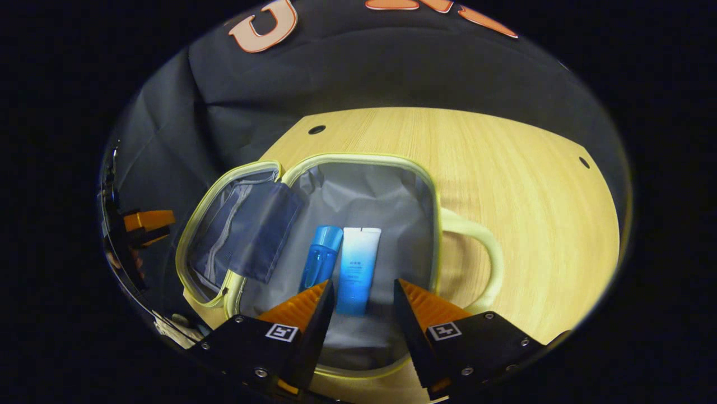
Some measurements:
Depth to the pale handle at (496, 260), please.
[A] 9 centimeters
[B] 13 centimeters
[B] 13 centimeters
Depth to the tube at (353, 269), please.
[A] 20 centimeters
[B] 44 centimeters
[A] 20 centimeters
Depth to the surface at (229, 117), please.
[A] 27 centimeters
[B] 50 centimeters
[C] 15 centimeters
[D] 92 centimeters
[B] 50 centimeters
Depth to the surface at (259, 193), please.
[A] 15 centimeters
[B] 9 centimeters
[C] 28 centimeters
[C] 28 centimeters
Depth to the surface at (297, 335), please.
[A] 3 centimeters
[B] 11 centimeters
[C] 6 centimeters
[C] 6 centimeters
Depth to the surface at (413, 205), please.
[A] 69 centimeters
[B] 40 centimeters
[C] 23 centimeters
[C] 23 centimeters
